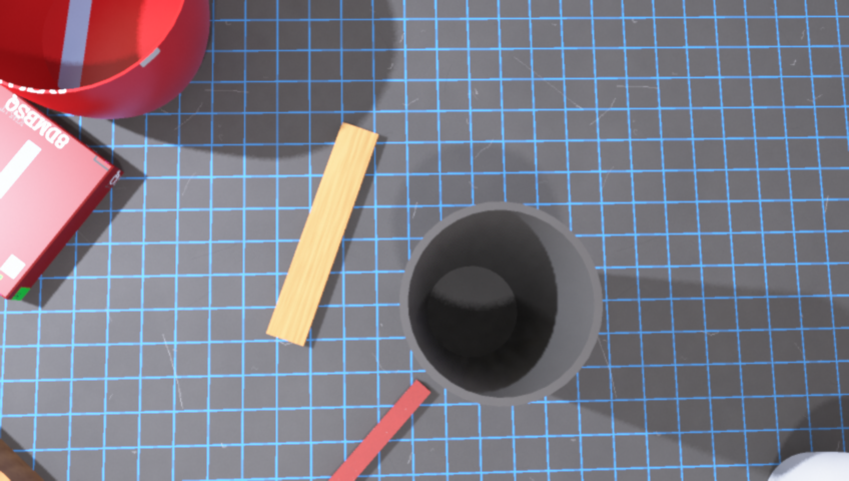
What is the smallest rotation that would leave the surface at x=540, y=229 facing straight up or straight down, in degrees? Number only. 84
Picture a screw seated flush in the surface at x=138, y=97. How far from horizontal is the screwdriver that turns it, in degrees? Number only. 5
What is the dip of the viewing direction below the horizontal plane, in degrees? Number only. 83
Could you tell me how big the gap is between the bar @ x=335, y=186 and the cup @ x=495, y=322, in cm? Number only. 4.6
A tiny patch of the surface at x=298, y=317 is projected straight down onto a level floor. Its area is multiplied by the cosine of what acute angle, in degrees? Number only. 0
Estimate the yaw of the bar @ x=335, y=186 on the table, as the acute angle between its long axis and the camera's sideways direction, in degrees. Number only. 71
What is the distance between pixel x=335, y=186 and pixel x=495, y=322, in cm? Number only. 10.3
